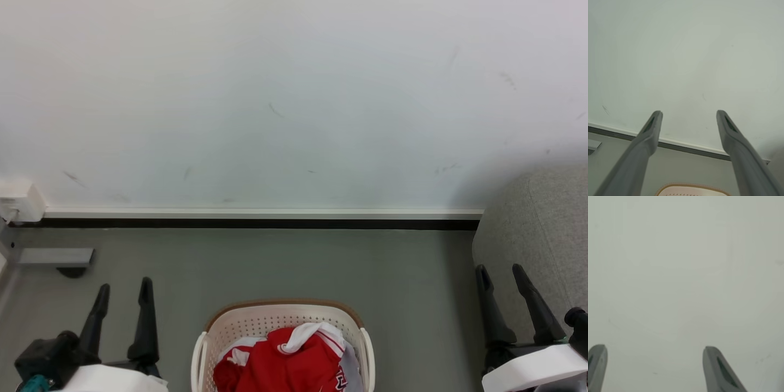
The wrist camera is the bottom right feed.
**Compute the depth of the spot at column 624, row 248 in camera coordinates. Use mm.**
Its depth is about 560 mm.

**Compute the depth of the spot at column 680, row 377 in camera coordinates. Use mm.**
Its depth is about 658 mm.

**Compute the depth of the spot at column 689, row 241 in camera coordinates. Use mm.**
Its depth is about 543 mm.

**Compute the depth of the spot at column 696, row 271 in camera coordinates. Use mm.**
Its depth is about 561 mm.

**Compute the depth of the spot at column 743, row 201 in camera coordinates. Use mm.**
Its depth is about 510 mm.

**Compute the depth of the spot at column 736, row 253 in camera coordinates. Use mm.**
Its depth is about 542 mm.

